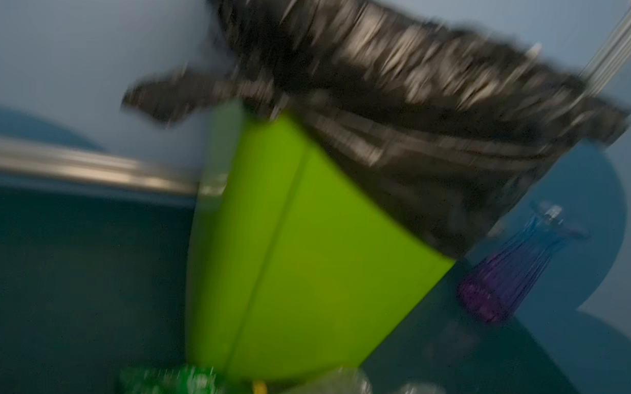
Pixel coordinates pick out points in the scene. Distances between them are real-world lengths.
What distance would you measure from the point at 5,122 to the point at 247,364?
0.43 meters

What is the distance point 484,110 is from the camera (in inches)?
8.26

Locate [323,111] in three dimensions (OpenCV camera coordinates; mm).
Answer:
(3, -46, 205)

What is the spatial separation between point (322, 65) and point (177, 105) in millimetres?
79

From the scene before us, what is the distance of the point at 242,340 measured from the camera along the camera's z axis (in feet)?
1.12

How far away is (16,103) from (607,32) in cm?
96.2

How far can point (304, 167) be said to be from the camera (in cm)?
23.5

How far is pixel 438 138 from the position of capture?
0.23 metres

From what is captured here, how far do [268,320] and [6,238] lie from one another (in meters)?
0.36

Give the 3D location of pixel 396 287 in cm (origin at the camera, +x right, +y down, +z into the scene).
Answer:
(7.8, 8.5, 34.9)

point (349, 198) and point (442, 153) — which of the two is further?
point (349, 198)

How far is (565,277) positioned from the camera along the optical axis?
73.4 centimetres

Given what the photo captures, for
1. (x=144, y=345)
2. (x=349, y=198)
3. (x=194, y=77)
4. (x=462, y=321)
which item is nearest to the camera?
(x=194, y=77)

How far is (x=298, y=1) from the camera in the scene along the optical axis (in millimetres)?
170

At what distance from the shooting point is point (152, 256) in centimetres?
46.7

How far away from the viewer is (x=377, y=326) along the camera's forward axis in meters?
0.39

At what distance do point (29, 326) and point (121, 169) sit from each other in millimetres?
216

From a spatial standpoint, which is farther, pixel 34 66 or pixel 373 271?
pixel 34 66

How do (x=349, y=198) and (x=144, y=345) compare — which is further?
(x=144, y=345)

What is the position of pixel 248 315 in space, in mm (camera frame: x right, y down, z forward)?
(-66, 108, 321)

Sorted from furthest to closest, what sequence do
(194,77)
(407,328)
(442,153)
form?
(407,328)
(442,153)
(194,77)

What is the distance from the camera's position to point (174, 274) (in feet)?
1.51
